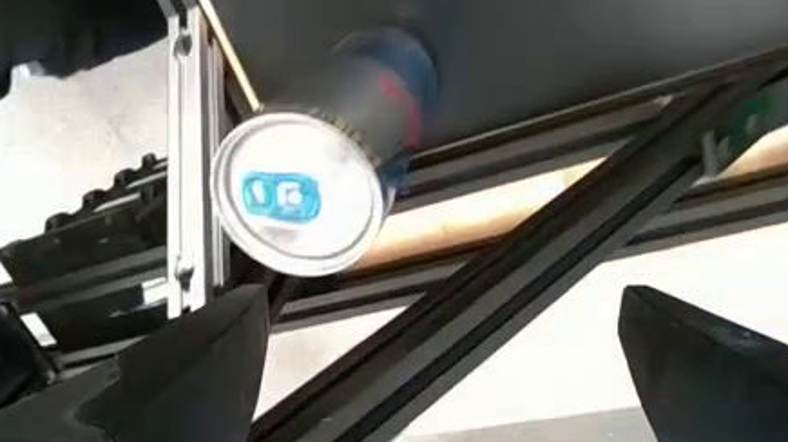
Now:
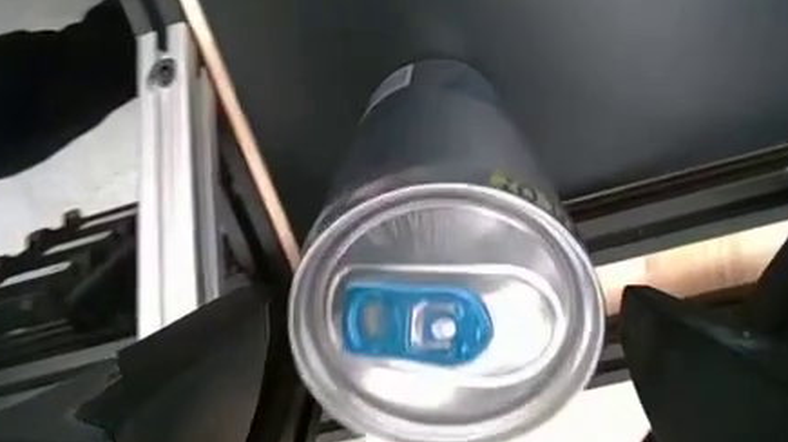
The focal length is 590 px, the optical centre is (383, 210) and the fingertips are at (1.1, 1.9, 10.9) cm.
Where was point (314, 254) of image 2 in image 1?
[224, 153]
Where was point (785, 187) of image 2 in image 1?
[655, 115]
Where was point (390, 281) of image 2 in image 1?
[267, 169]
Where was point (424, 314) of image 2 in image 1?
[284, 189]
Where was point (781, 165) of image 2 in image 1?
[652, 98]
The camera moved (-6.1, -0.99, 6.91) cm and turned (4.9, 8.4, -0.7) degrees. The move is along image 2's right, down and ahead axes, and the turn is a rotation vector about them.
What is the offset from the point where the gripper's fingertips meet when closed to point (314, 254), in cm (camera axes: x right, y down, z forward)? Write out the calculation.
In image 1: (224, 153)
Lens distortion: small
Corrected for the turn = (224, 153) rotated by (-4.9, -8.4, 0.7) degrees = (128, 199)
Parallax in x = 128 - 314 = -186 px
Pixels from centre = 128 - 383 = -255 px
Depth = (focal length × move right - pixels from centre × move ahead) / parallax = (590 × (-6.1) - (-255) × 6.91) / (-186) = (-3599 - (-1762.05)) / (-186) = -1836.95 / (-186) = 9.9 cm
Right of the camera = (x - centre x) × depth / focal length = (314 - 383) × 9.9 / 590 = -1.2 cm
Down from the camera = (y - centre y) × depth / focal length = (254 - 210) × 9.9 / 590 = 0.7 cm
Offset = (right, down, depth) - fingertips = (-1.2, 0.7, 9.9) - (1.1, 1.9, 10.9) = (-2.3, -1.2, -1.0) cm
If I closed now, would that point be between the fingertips? maybe
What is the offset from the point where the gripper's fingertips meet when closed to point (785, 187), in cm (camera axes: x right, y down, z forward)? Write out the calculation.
In image 1: (655, 115)
Lens distortion: small
Corrected for the turn = (655, 115) rotated by (-4.9, -8.4, 0.7) degrees = (555, 173)
Parallax in x = 555 - 785 = -230 px
Pixels from centre = 555 - 383 = 172 px
Depth = (focal length × move right - pixels from centre × move ahead) / parallax = (590 × (-6.1) - 172 × 6.91) / (-230) = (-3599 - 1188.52) / (-230) = -4787.52 / (-230) = 20.8 cm
Right of the camera = (x - centre x) × depth / focal length = (785 - 383) × 20.8 / 590 = 14.2 cm
Down from the camera = (y - centre y) × depth / focal length = (187 - 210) × 20.8 / 590 = -0.8 cm
Offset = (right, down, depth) - fingertips = (14.2, -0.8, 20.8) - (1.1, 1.9, 10.9) = (13.1, -2.7, 9.9) cm
If I closed now, would that point be between the fingertips? no
